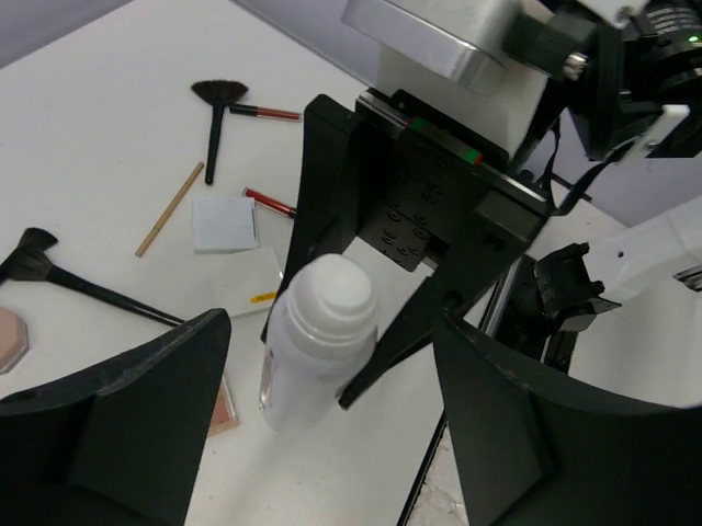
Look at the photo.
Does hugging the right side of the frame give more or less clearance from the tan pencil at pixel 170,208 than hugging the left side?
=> More.
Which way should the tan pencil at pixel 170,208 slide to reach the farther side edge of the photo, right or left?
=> Right.
